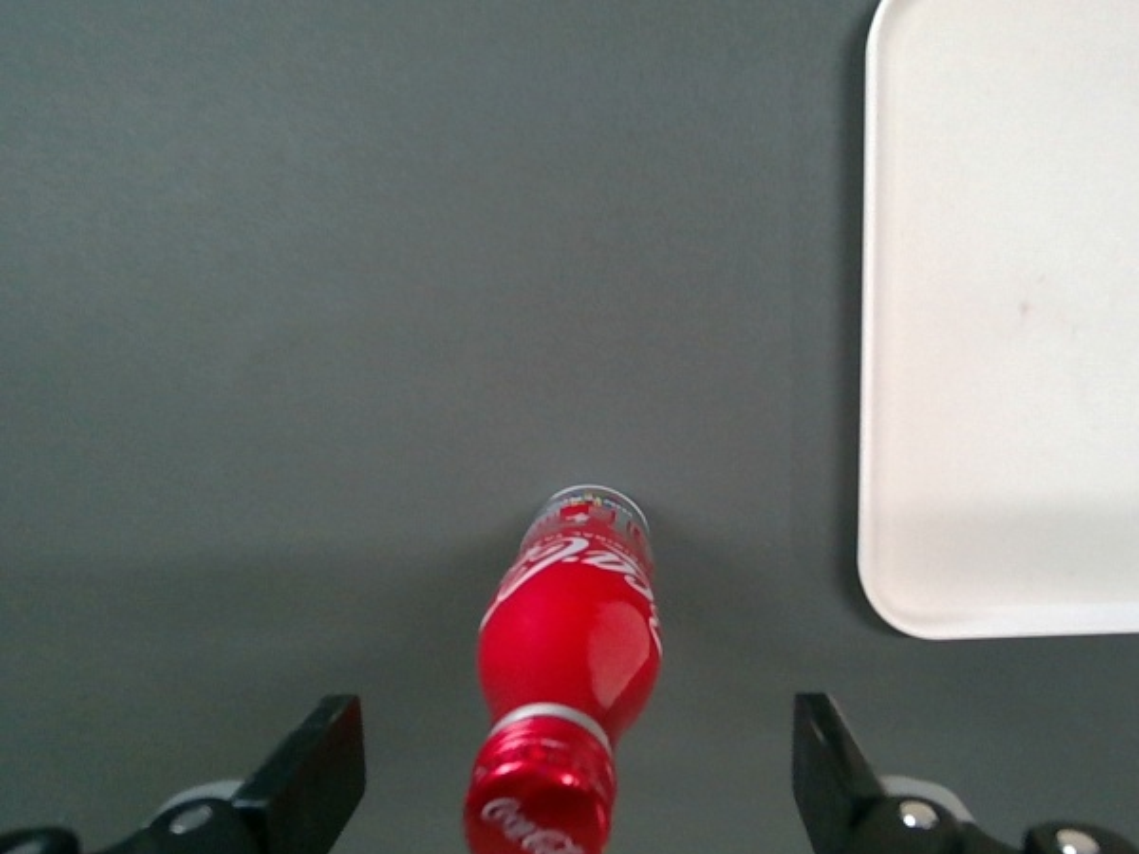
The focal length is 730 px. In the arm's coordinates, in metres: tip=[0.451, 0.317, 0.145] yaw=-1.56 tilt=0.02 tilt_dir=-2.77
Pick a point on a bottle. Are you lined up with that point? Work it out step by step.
Bottle: pixel (566, 689)
Going straight down, the gripper lands at: (570, 707)
Error right in the picture: about -0.001 m
Error up in the picture: about 0.001 m
Picture right, in the arm's axes = (cos(yaw), sin(yaw)) = (cos(-1.56), sin(-1.56)) = (0.011, -1.000)
Picture up, in the arm's axes = (-sin(yaw), cos(yaw)) = (1.000, 0.011)
Move = error right * picture right + error up * picture up = -0.001 * (0.011, -1.000) + 0.001 * (1.000, 0.011) = (0.001, 0.001) m
New position = tip + move = (0.451, 0.317) + (0.001, 0.001) = (0.452, 0.318) m
Distance to move = sqrt(0.001^2 + 0.001^2) = 0.001 m
Lined up (within 0.02 m)? 0.001 < 0.02, so yes
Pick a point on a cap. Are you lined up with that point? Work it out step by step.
Cap: pixel (540, 818)
Going straight down, the gripper lands at: (570, 707)
Error right in the picture: about -0.004 m
Error up in the picture: about -0.008 m
Picture right, in the arm's axes = (cos(yaw), sin(yaw)) = (cos(-1.56), sin(-1.56)) = (0.011, -1.000)
Picture up, in the arm's axes = (-sin(yaw), cos(yaw)) = (1.000, 0.011)
Move = error right * picture right + error up * picture up = -0.004 * (0.011, -1.000) + (-0.008) * (1.000, 0.011) = (-0.008, 0.004) m
New position = tip + move = (0.451, 0.317) + (-0.008, 0.004) = (0.443, 0.321) m
Distance to move = sqrt((-0.008)^2 + 0.004^2) = 0.009 m
Lined up (within 0.02 m)? 0.009 < 0.02, so yes
